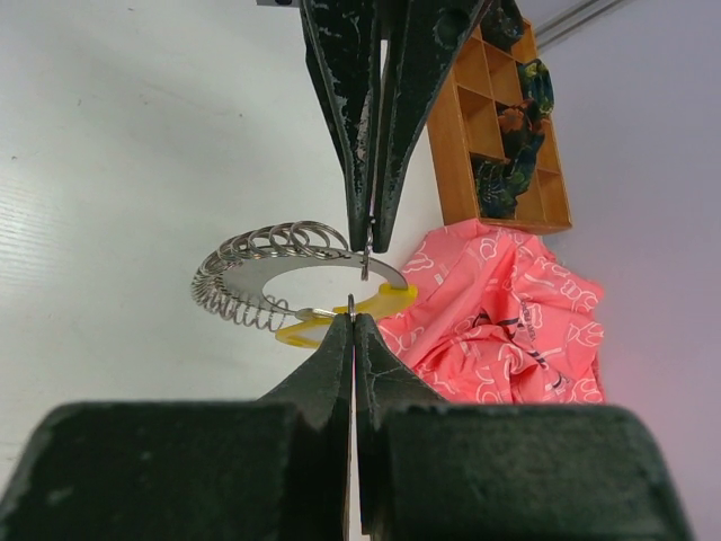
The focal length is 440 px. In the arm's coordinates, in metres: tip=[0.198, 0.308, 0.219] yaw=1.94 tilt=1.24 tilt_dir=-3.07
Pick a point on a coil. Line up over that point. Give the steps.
Coil: pixel (294, 239)
Where the gripper would land: (290, 331)
Offset right in the picture: about -0.015 m
Offset up in the picture: about 0.030 m
Picture right, in the arm's axes = (cos(yaw), sin(yaw)) = (cos(1.94), sin(1.94)) = (-0.361, 0.933)
Picture up, in the arm's axes = (-sin(yaw), cos(yaw)) = (-0.933, -0.361)
Move = offset right * picture right + offset up * picture up = -0.015 * (-0.361, 0.933) + 0.030 * (-0.933, -0.361) = (-0.023, -0.025) m
Goal = tip + move = (0.198, 0.308) + (-0.023, -0.025) = (0.175, 0.283) m
Distance to move = sqrt((-0.023)^2 + (-0.025)^2) = 0.034 m
Already lined up (within 0.02 m)? 0.034 >= 0.02, so no
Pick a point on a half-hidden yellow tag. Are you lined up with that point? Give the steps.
Half-hidden yellow tag: pixel (389, 301)
Where the gripper would land: (290, 331)
Offset right in the picture: about 0.039 m
Offset up in the picture: about 0.015 m
Picture right, in the arm's axes = (cos(yaw), sin(yaw)) = (cos(1.94), sin(1.94)) = (-0.361, 0.933)
Picture up, in the arm's axes = (-sin(yaw), cos(yaw)) = (-0.933, -0.361)
Move = offset right * picture right + offset up * picture up = 0.039 * (-0.361, 0.933) + 0.015 * (-0.933, -0.361) = (-0.028, 0.031) m
Goal = tip + move = (0.198, 0.308) + (-0.028, 0.031) = (0.170, 0.339) m
Distance to move = sqrt((-0.028)^2 + 0.031^2) = 0.042 m
Lined up (within 0.02 m)? 0.042 >= 0.02, so no
